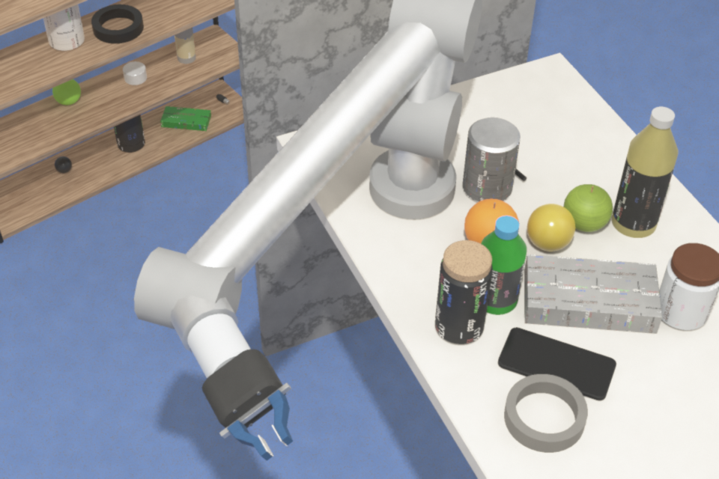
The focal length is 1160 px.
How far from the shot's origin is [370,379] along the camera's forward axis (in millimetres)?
2311

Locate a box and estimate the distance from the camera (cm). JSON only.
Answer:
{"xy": [592, 294], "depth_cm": 152.7}

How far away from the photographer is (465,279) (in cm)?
141.6

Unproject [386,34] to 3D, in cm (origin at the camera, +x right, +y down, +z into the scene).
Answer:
(3.6, -27.2, 153.3)

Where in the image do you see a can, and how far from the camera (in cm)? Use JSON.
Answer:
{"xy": [490, 159], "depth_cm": 162.0}

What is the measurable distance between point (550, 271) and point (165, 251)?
0.510m

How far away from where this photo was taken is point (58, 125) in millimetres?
2542

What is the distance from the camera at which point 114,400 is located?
89.31 inches

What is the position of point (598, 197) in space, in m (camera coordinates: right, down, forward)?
(0.334, -0.058, 1.613)

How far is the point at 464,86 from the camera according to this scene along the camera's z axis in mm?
1871

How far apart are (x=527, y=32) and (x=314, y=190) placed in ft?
2.337

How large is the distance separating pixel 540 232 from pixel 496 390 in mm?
247

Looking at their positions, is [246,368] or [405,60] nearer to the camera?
[246,368]

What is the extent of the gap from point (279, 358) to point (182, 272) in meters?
0.945

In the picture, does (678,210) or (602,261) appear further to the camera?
(678,210)

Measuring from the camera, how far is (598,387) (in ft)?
4.787

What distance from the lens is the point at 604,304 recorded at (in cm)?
151.5

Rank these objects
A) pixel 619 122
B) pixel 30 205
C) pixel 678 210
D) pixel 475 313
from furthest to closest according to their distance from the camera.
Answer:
pixel 30 205 → pixel 619 122 → pixel 678 210 → pixel 475 313

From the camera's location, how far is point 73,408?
225.4 cm
